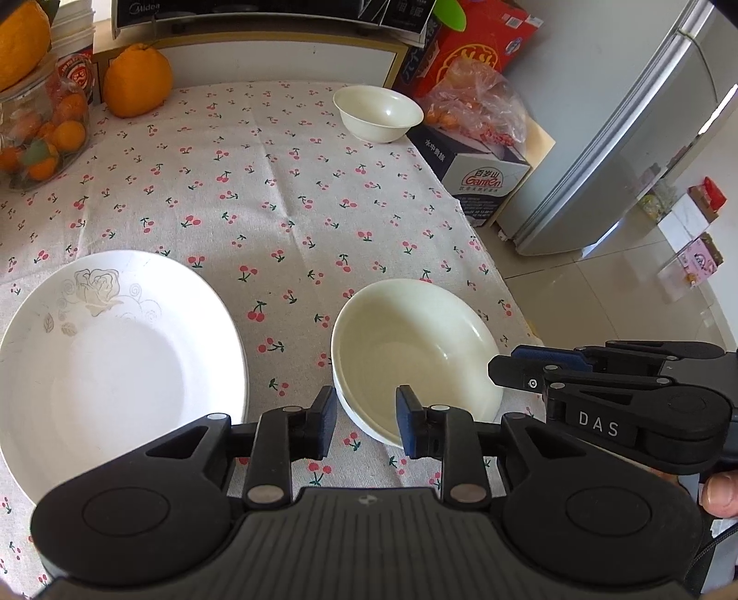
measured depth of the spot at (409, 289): 8.7 in
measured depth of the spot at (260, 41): 14.6 in
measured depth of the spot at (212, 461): 2.8 in
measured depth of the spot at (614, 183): 26.1 in
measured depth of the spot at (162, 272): 7.5 in
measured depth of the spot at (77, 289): 6.7 in
